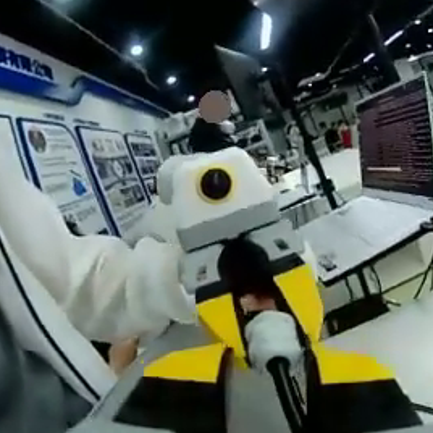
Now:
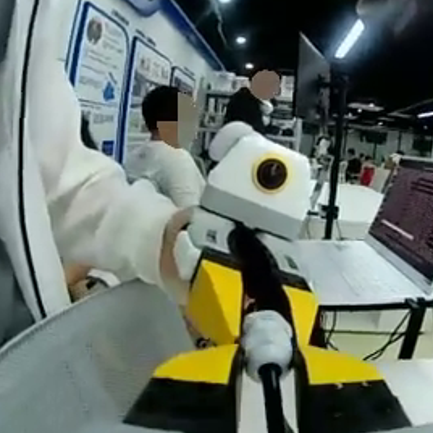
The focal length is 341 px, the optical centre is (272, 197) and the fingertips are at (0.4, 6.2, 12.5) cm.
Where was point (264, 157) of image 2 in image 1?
[201, 173]
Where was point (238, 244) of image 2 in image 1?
[225, 263]
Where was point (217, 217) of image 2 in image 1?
[202, 250]
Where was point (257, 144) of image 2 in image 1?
[193, 164]
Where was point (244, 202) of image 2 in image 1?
[211, 222]
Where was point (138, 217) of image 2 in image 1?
[153, 273]
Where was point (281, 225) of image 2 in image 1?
[254, 217]
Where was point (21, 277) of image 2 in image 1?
[65, 374]
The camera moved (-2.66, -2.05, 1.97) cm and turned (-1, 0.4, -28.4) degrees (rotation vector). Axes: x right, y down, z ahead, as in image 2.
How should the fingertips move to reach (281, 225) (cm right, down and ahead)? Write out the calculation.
Match in image 1: (254, 217)
Lens distortion: small
Corrected for the turn = (254, 217) rotated by (1, -0.4, 28.4) degrees = (246, 200)
Shift in x = 246 − 281 = -35 px
Pixels from centre = 246 − 272 = -26 px
Depth = (focal length × move right − pixels from centre × move ahead) ÷ shift = (341 × (-2.66) − (-26) × 1.97) ÷ (-35) = (-907.06 − (-51.22)) ÷ (-35) = -855.84 ÷ (-35) = 24.5 cm
Right of the camera = (x − centre x) × depth ÷ focal length = (281 − 272) × 24.5 ÷ 341 = 0.6 cm
Down from the camera = (y − centre y) × depth ÷ focal length = (225 − 197) × 24.5 ÷ 341 = 2.0 cm
Offset = (right, down, depth) − fingertips = (0.6, 2.0, 24.5) − (0.4, 6.2, 12.5) = (0.2, -4.2, 12.0) cm
Would the fingertips close on that exact spot? no
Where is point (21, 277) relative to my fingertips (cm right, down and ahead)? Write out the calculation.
Match in image 1: (65, 374)
Lens distortion: too large to triangulate
Estimated depth ≈ 22.4 cm
Right of the camera ≈ -21.1 cm
Down from the camera ≈ 6.7 cm
Offset = (right, down, depth) − fingertips = (-21.1, 6.7, 22.4) − (0.4, 6.2, 12.5) = (-21.5, 0.5, 9.9) cm
Would the fingertips close on that exact spot? no
